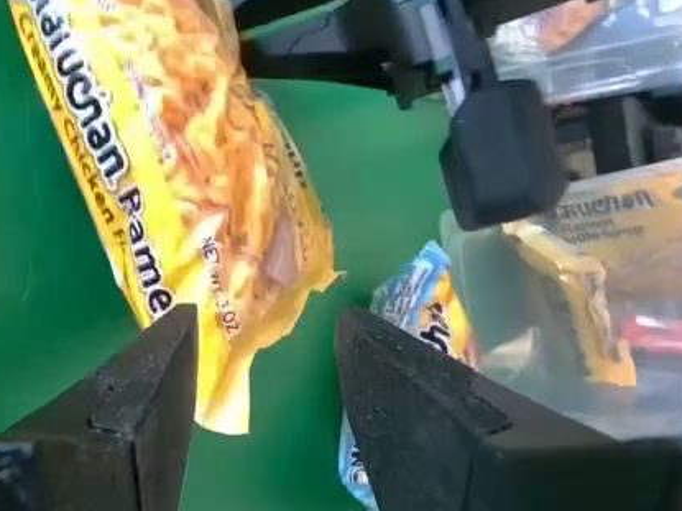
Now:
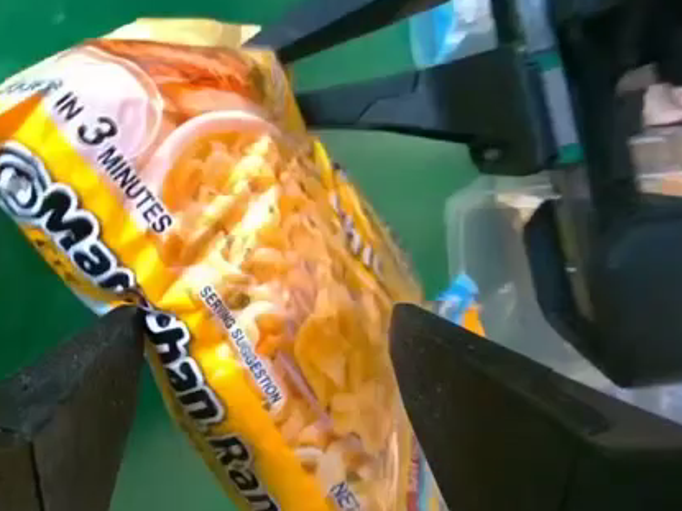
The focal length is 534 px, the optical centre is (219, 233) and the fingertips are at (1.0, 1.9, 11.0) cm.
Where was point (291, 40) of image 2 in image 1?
[241, 1]
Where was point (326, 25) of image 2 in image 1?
out of view
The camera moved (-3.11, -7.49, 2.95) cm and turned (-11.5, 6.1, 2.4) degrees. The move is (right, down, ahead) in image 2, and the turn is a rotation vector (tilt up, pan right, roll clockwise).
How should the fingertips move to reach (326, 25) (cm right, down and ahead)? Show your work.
Match in image 1: out of view, so can't triangulate
Depth ≈ 14.0 cm
Right of the camera = (x - centre x) × depth / focal length = (326 - 219) × 14.0 / 534 = 2.8 cm
Down from the camera = (y - centre y) × depth / focal length = (25 - 233) × 14.0 / 534 = -5.5 cm
Offset = (right, down, depth) - fingertips = (2.8, -5.5, 14.0) - (1.0, 1.9, 11.0) = (1.8, -7.4, 3.0) cm
Between the fingers? no
